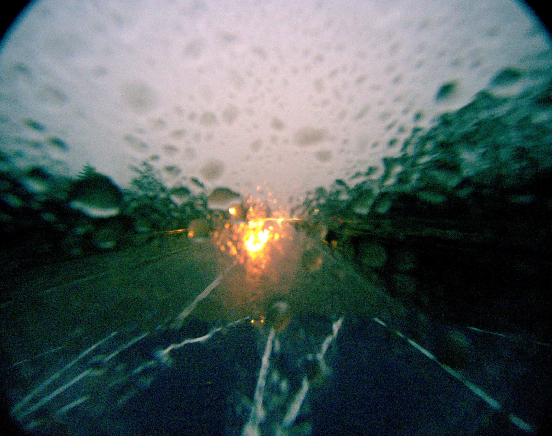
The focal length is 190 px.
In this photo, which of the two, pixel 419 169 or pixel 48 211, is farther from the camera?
pixel 419 169

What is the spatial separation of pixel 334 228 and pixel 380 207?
171 ft

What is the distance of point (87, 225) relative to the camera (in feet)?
80.1

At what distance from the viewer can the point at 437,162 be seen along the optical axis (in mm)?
35482

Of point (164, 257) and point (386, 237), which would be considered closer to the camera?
point (386, 237)

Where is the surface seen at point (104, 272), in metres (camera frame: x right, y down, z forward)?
(-6.05, 1.82, 6.78)

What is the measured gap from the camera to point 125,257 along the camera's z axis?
30.9 feet

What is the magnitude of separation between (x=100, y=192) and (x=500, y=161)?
79.0 meters

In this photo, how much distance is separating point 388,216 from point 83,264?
59.0 meters

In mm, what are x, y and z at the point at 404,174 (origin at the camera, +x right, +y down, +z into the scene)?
(30756, -11067, 46847)

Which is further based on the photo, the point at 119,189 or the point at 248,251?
the point at 119,189

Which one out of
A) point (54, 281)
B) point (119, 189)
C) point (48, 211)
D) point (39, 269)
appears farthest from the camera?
point (119, 189)

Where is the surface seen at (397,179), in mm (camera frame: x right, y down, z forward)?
(32068, -10901, 51457)

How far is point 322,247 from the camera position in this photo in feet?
35.1

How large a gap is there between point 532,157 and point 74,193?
5629cm

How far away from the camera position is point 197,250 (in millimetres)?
11098

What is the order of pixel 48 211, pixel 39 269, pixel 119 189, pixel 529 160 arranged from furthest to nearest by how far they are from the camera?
pixel 119 189 > pixel 529 160 > pixel 48 211 > pixel 39 269

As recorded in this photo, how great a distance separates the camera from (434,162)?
35.0 metres

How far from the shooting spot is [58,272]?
6956 millimetres

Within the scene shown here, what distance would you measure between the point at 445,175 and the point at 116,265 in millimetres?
45196

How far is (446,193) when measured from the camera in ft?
121

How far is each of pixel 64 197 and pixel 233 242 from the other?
25.0 m

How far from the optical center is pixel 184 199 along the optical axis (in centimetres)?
5148
